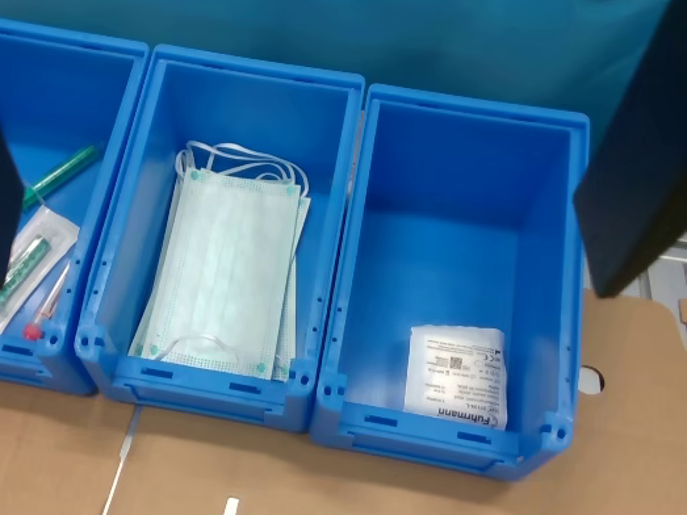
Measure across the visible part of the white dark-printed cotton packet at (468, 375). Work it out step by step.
Actual span ≈ 6.9 cm
Endpoints: (408, 369), (506, 379)
Span in pixels = √((506 − 408)² + (379 − 369)²) = 99 px
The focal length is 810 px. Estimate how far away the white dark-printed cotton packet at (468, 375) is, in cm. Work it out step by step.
Depth = focal length × actual span / span in pixels = 810 × 6.9 / 99 = 56.5 cm
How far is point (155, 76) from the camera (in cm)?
58.3
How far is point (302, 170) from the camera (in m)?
0.67
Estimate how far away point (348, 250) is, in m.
0.52
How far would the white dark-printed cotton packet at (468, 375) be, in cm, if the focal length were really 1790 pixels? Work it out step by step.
Depth = focal length × actual span / span in pixels = 1790 × 6.9 / 99 = 124.8 cm
